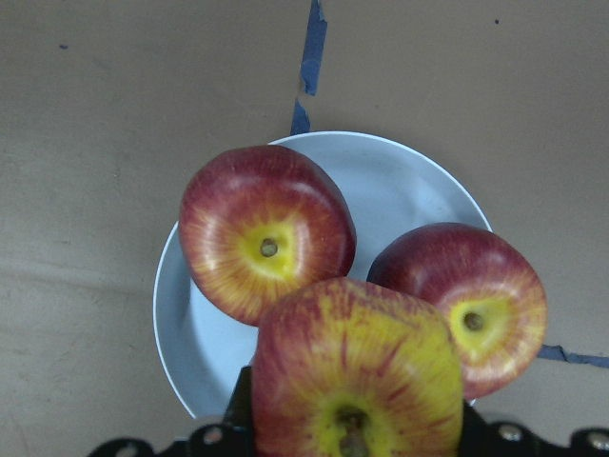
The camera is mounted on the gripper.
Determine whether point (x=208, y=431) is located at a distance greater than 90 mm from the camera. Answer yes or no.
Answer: Yes.
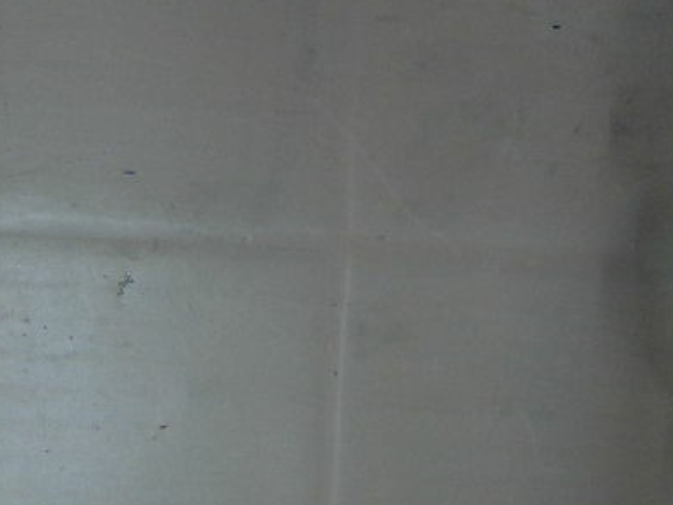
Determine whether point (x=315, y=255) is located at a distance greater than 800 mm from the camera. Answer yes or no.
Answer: No.
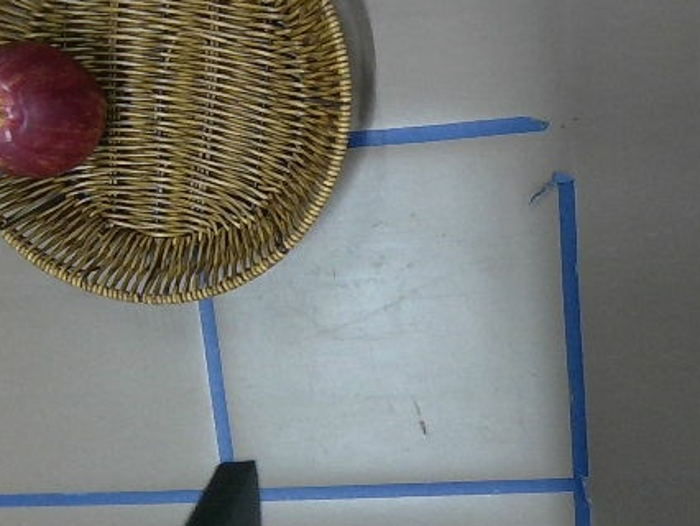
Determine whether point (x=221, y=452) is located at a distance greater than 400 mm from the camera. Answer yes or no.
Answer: Yes.
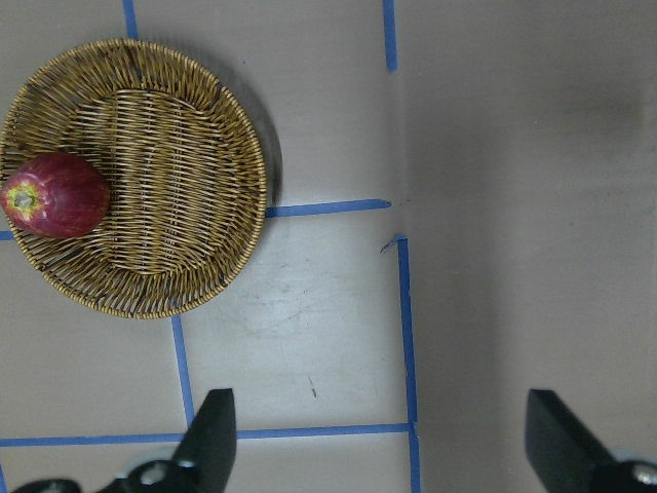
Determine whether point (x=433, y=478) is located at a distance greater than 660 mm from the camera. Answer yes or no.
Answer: No.
